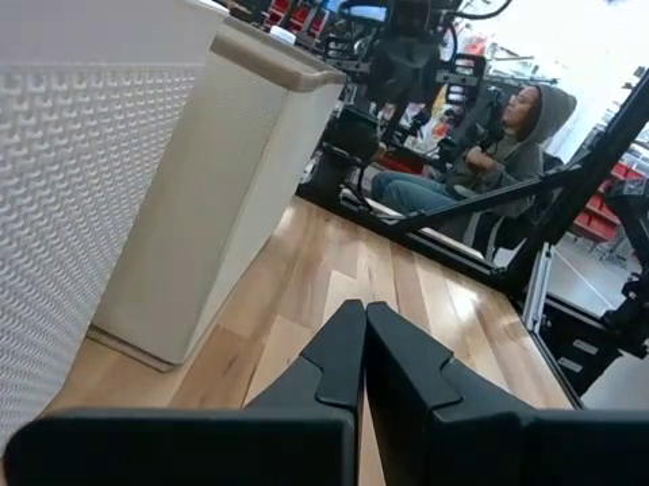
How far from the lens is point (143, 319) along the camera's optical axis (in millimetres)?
290

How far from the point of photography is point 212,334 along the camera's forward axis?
355 mm

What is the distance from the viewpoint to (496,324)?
24.05 inches

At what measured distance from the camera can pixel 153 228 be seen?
0.262m

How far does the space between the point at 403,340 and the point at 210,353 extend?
0.282 m

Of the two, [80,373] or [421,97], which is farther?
[421,97]

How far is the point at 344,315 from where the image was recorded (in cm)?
9.2

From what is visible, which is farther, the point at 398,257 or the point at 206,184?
the point at 398,257

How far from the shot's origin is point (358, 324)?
89mm

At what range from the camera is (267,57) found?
221 mm

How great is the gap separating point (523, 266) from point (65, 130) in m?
0.721

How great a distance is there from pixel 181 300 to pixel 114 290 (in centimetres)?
4.5

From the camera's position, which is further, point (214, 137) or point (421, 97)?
point (421, 97)

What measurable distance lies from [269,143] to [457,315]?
1.409ft

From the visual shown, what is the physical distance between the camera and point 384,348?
0.079 meters

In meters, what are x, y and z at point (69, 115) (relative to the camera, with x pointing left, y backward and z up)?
(0.075, -0.129, 0.038)

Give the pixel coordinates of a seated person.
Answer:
(522,162)

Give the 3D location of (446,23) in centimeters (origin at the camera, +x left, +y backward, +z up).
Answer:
(-13.3, -47.6, 24.0)
